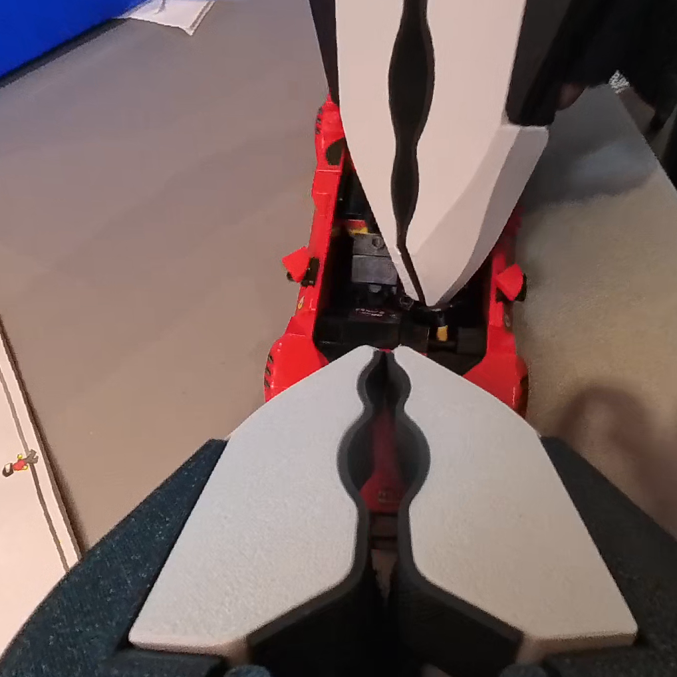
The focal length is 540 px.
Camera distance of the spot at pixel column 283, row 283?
About 7.5 inches
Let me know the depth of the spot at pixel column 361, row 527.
About 3.0 inches
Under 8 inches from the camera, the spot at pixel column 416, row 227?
Yes
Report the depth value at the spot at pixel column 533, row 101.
About 4.3 inches
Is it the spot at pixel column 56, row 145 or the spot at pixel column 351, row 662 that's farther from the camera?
The spot at pixel column 56, row 145
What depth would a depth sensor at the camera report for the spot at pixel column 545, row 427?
About 6.2 inches
